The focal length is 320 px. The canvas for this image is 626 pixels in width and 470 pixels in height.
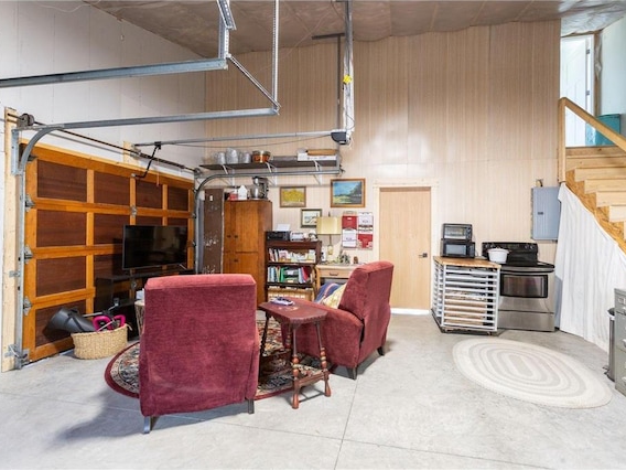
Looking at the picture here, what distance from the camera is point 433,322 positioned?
4.77m

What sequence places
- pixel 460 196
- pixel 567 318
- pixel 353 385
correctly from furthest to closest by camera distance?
pixel 460 196, pixel 567 318, pixel 353 385

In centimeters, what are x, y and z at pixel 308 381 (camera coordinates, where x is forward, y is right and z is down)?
(256, -4, 117)

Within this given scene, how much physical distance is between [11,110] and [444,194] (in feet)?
18.1

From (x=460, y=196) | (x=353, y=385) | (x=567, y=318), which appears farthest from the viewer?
(x=460, y=196)

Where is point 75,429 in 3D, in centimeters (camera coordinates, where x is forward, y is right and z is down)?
(219, -161, 132)

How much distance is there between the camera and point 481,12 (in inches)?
183

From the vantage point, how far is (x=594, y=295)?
3904mm

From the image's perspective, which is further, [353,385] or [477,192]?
[477,192]

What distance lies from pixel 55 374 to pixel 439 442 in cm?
338

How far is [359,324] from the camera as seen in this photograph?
2.82 m

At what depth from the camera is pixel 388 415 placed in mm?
2330

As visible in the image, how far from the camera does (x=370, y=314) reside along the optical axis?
2962 mm

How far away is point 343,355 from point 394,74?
4.71m

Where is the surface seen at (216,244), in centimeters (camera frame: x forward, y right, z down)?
(562, -168, 16)

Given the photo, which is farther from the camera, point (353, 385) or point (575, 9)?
point (575, 9)

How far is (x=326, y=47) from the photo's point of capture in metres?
5.63

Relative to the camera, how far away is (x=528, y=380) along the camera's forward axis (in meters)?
2.86

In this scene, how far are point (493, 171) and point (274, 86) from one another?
406cm

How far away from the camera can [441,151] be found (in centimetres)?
522

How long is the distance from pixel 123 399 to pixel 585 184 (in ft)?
18.9

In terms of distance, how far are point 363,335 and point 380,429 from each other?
33.2 inches

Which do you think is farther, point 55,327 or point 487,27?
point 487,27
